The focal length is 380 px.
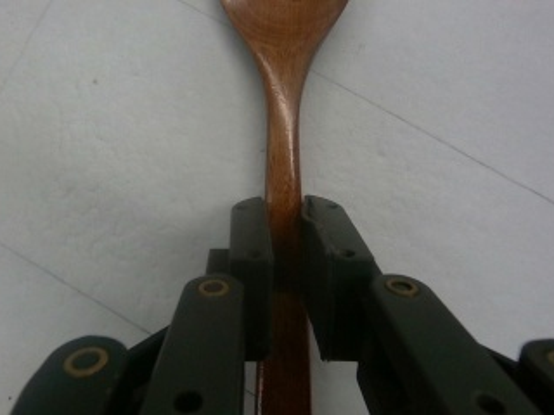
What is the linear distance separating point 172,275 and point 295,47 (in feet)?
0.241

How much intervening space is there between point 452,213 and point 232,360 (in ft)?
0.300

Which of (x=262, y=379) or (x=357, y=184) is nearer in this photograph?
(x=262, y=379)

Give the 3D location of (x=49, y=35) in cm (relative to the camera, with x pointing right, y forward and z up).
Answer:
(-7.1, 11.2, 5.4)

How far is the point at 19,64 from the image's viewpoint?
112mm

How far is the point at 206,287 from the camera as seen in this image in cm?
7.1

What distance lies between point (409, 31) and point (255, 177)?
0.066 metres

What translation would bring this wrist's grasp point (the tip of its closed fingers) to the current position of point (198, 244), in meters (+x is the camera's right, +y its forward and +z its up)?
(-0.025, 0.001, -0.005)

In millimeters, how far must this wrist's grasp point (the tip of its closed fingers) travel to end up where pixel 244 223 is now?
30

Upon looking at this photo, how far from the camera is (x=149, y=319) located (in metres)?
0.113

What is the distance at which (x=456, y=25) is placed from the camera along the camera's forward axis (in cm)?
12.0

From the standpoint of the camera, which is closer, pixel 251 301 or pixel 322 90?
pixel 251 301

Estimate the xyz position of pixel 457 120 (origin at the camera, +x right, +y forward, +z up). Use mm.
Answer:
(55, 119, 27)

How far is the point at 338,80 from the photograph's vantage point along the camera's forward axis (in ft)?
0.385

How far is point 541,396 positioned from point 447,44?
10.1cm

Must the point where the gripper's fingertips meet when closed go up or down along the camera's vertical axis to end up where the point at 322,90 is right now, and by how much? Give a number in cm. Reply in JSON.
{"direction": "up", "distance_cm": 4.2}

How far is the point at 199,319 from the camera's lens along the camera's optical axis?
0.201 ft

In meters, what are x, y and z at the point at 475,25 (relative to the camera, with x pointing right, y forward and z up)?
(0.061, 0.120, 0.057)

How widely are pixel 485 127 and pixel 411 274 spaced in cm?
5.1

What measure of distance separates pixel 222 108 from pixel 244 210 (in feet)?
0.137

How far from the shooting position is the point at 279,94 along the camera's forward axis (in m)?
0.092

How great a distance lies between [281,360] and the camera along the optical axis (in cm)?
8.7

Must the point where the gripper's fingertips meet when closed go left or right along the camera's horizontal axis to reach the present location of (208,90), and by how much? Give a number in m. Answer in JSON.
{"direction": "left", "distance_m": 0.022}

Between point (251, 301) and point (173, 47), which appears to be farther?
point (173, 47)

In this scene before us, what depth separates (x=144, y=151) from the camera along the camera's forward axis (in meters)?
0.114
